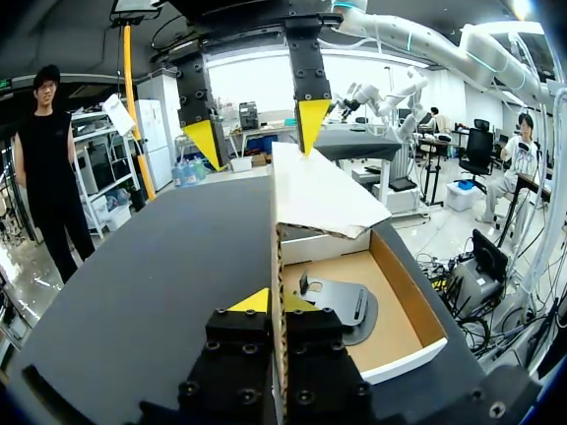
Could you estimate how far the surface at <197, 186> is from the camera?
Options: 28 inches | 111 inches | 56 inches
28 inches
Could you estimate how far the surface at <240, 171> is from the camera?
Options: 84 inches | 158 inches
158 inches
Could you estimate how far the stand @ <338, 303> is from the camera?
Options: 2 inches | 4 inches | 1 inch | 7 inches
7 inches
Could you estimate how far the surface at <139, 86> is from the camera?
Options: 205 inches | 131 inches
131 inches
Could you estimate how far the surface at <201, 349> is from the camera?
Options: 7 inches | 10 inches
7 inches
Could you estimate how far the surface at <392, 101> is from the camera?
Options: 45 inches | 26 inches
45 inches
